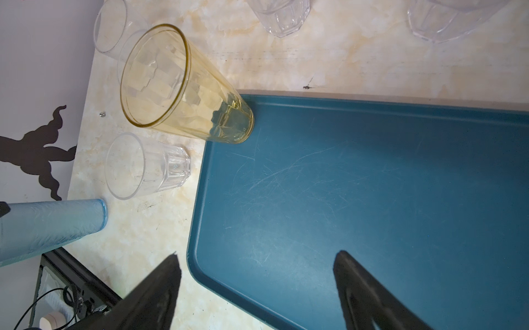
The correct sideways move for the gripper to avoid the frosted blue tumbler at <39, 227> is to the right.
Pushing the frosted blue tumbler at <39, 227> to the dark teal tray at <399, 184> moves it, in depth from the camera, closer
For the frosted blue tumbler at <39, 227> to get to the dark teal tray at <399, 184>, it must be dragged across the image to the right.
